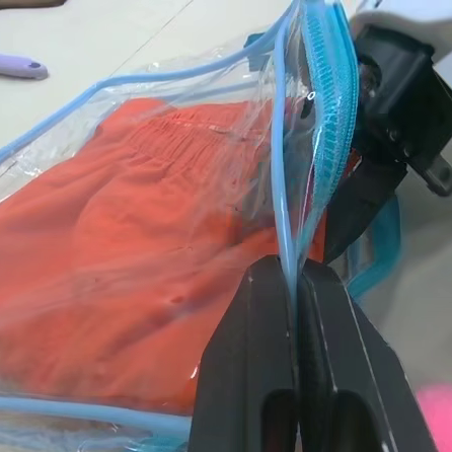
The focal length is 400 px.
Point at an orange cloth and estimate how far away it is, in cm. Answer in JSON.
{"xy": [77, 318], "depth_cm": 13.2}
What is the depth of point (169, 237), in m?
0.14
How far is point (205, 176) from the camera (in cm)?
15.5
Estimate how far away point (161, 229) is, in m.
0.14
